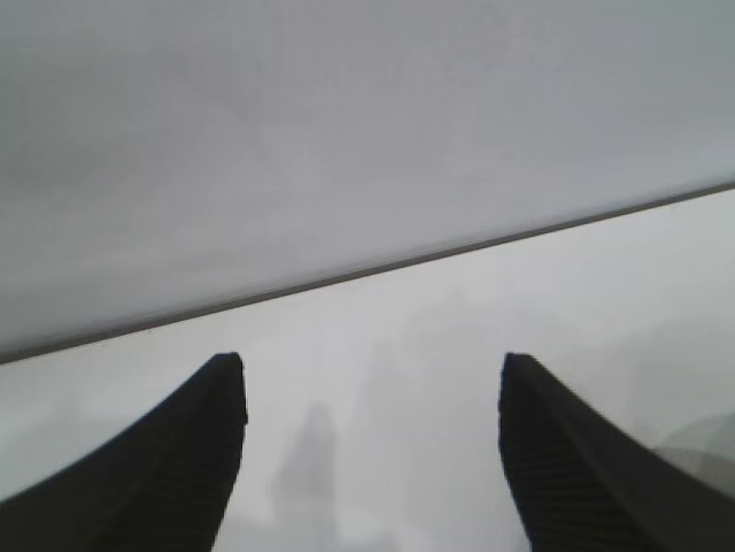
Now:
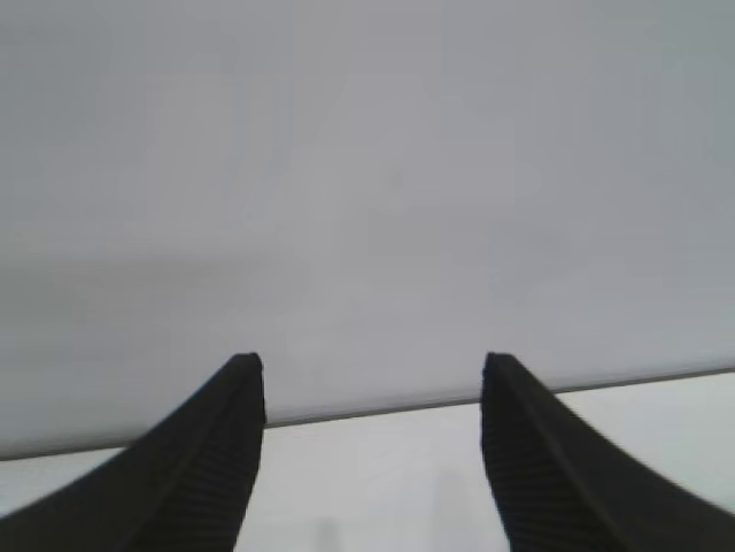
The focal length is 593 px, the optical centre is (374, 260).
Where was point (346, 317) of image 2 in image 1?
[262, 188]
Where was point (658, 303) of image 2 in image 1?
[586, 142]
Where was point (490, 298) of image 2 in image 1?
[420, 153]
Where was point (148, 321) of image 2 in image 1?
[22, 216]
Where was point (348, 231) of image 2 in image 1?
[258, 93]
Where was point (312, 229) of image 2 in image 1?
[213, 93]
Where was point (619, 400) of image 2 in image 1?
[541, 240]
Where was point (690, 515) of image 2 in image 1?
on the gripper
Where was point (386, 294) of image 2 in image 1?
[306, 160]
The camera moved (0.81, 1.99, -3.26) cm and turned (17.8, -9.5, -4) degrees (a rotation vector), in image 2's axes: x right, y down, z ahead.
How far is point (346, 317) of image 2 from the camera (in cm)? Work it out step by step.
Match in image 1: (262, 188)
Lens distortion: small
With the camera's turn undone = (262, 188) rotated by (-17.8, 9.5, 4) degrees = (361, 370)
Disparity in y = 370 - 317 = 53 px
Pixels from centre = 370 - 260 = 110 px
Depth = (focal length · move down - pixels from centre · move ahead) / disparity = (593 · 1.99 - 110 · (-3.26)) / 53 = (1180.07 - (-358.6)) / 53 = 1538.67 / 53 = 29.0 cm
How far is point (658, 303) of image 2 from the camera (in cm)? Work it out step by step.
Match in image 1: (586, 142)
Lens distortion: small
With the camera's turn undone = (586, 142) rotated by (-17.8, 9.5, 4) degrees = (705, 346)
Disparity in x = 705 - 658 = 47 px
Pixels from centre = 705 - 374 = 331 px
Depth = (focal length · move right - pixels from centre · move ahead) / disparity = (593 · 0.81 - 331 · (-3.26)) / 47 = (480.33 - (-1079.06)) / 47 = 1559.39 / 47 = 33.2 cm
